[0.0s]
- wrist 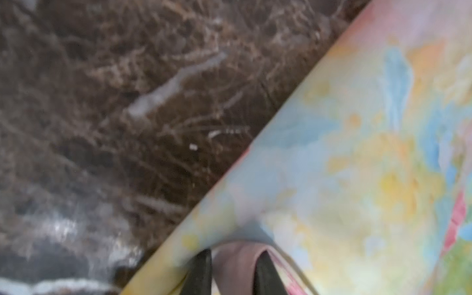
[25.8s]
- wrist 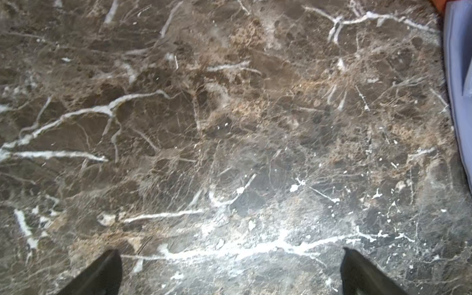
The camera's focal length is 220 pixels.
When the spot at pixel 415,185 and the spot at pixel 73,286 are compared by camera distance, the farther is the spot at pixel 415,185.
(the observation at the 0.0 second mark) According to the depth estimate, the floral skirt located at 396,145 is 4.0 in from the camera.
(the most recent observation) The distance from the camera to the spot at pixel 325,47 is 10.1 in.
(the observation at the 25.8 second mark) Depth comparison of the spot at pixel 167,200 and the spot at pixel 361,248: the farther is the spot at pixel 361,248.
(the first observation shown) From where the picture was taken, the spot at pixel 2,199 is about 3.1 in away.
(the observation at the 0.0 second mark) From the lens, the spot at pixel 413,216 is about 4.4 in away.
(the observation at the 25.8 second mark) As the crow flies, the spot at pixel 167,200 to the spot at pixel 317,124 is 7.4 in.
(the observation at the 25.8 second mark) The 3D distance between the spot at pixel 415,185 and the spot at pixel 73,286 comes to 14.2 in.
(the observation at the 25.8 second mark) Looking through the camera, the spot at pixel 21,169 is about 8.0 in away.
